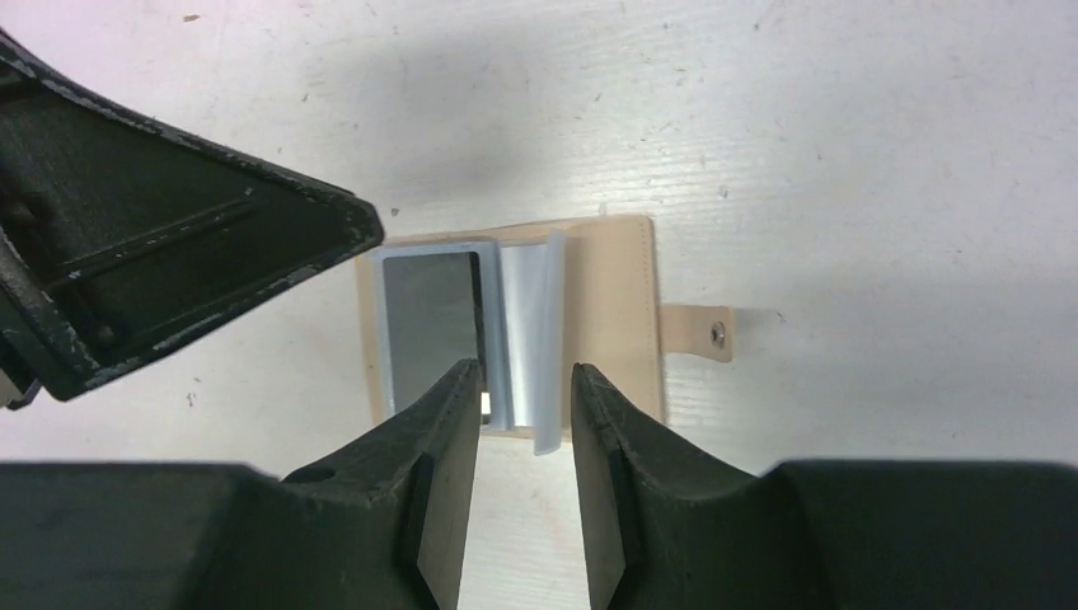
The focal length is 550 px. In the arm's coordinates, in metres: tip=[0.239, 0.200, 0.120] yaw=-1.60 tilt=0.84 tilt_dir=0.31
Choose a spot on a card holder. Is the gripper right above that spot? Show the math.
Card holder: at (617, 317)
Going straight down, the gripper lands at: (614, 320)
Gap right in the picture ~ 0.001 m
Gap up in the picture ~ 0.001 m
Picture right, in the arm's axes = (cos(yaw), sin(yaw)) = (cos(-1.60), sin(-1.60)) = (-0.029, -1.000)
Picture up, in the arm's axes = (-sin(yaw), cos(yaw)) = (1.000, -0.029)
Move = gap right * picture right + gap up * picture up = 0.001 * (-0.029, -1.000) + 0.001 * (1.000, -0.029) = (0.001, -0.001) m
New position = tip + move = (0.239, 0.200) + (0.001, -0.001) = (0.240, 0.199) m
Length of the move = sqrt(0.001**2 + (-0.001)**2) = 0.001 m
Lined up (within 0.02 m)? 0.001 < 0.02, so yes
